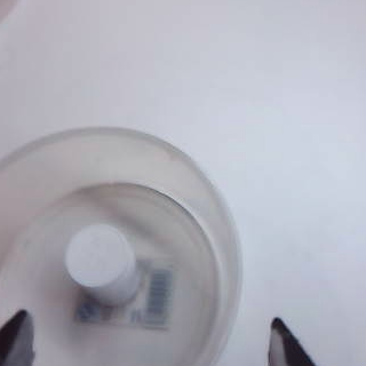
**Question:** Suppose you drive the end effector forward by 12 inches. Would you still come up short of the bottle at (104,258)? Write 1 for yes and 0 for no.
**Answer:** 0

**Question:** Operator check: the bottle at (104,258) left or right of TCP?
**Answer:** left

